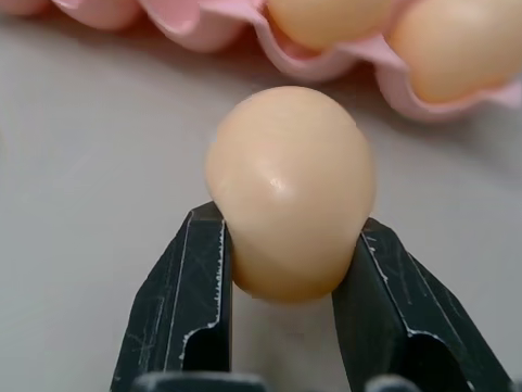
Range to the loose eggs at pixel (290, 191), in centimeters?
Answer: 8 centimeters
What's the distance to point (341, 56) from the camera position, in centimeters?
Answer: 15 centimeters
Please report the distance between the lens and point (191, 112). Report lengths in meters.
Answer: 0.17 meters
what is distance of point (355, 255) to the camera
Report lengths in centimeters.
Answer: 8 centimeters
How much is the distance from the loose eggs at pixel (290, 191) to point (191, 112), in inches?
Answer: 4 inches
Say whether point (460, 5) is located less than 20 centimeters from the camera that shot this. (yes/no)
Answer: yes
